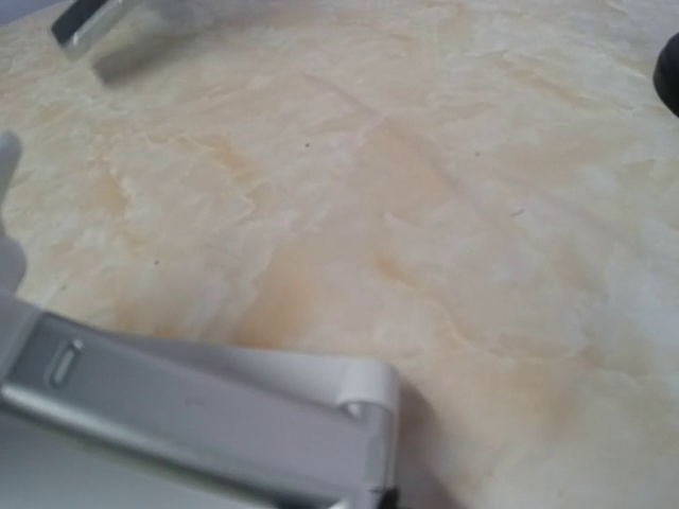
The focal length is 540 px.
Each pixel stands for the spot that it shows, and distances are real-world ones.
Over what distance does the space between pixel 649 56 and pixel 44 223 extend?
11.71 inches

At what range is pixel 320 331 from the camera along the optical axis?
0.152 meters

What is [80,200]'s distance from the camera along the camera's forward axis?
0.722 feet

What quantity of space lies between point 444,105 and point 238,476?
0.618 feet

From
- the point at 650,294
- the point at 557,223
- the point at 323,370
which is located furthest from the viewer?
the point at 557,223

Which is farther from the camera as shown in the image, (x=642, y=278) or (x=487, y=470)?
(x=642, y=278)

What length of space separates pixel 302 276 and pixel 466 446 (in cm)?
7.4

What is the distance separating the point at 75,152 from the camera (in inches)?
9.98

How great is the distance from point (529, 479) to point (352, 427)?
0.156ft

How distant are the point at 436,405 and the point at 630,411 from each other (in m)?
0.048

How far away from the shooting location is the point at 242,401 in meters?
0.095

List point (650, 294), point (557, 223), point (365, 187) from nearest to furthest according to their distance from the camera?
point (650, 294)
point (557, 223)
point (365, 187)

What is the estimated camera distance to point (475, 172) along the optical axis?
0.193 meters

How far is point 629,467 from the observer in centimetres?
10.9

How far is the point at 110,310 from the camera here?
6.68 inches

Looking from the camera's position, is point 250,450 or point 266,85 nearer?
point 250,450

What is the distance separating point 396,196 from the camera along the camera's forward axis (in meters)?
0.189

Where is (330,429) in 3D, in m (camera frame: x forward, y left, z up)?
(0.094, 0.001, -0.031)

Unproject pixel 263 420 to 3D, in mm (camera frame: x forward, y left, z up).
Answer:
(94, 13, -30)

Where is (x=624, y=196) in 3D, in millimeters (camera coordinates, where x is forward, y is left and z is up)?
(172, -100, 20)

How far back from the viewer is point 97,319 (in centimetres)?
16.8

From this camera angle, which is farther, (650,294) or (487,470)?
(650,294)

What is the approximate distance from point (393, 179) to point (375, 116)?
0.047 m
